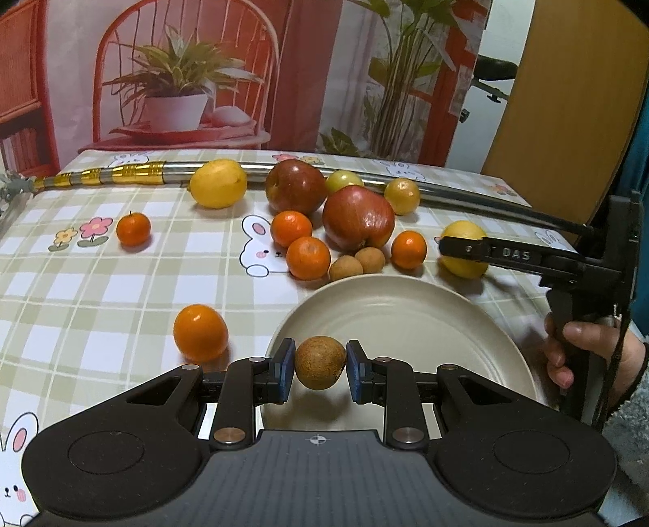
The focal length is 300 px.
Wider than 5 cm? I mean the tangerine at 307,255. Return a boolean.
False

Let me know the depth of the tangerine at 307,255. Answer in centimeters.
Approximately 24.2 cm.

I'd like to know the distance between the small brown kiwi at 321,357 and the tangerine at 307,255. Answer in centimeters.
Roughly 12.0 cm in a straight line.

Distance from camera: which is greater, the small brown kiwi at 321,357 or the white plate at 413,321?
The white plate is more distant.

